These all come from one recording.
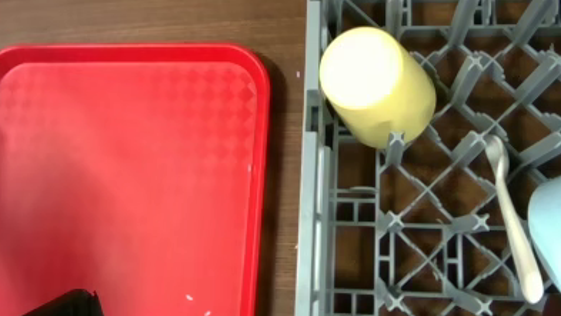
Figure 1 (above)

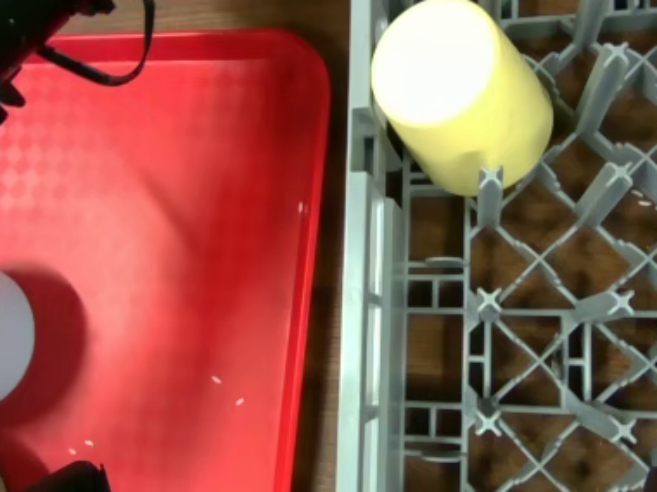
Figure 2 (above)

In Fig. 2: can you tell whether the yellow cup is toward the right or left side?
Right
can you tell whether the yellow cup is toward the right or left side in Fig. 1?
Right
